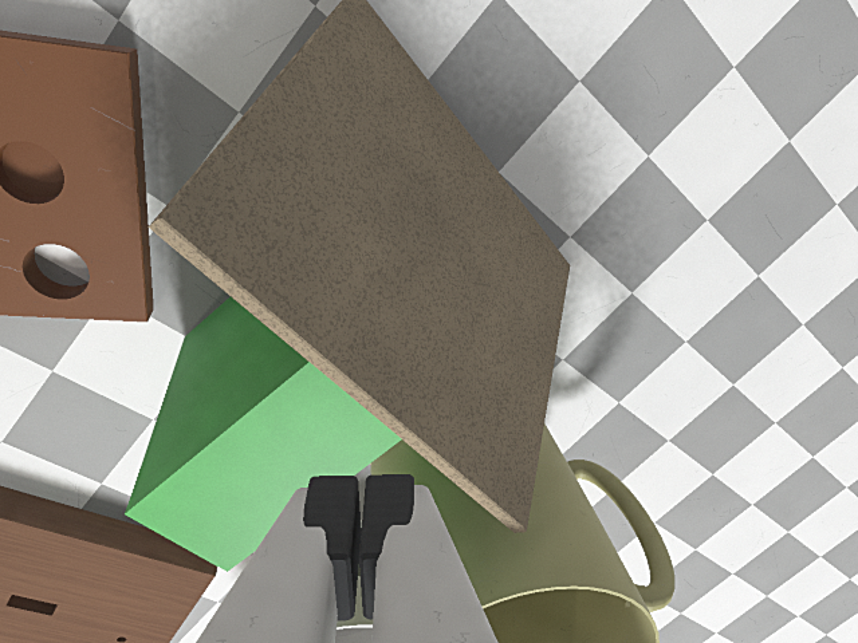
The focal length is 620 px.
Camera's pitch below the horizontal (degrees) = 59
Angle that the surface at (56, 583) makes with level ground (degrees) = 0
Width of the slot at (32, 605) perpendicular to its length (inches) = 0.4
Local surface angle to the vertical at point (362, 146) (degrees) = 31
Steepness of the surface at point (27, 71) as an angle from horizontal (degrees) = 0
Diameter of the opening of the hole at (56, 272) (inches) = 0.9
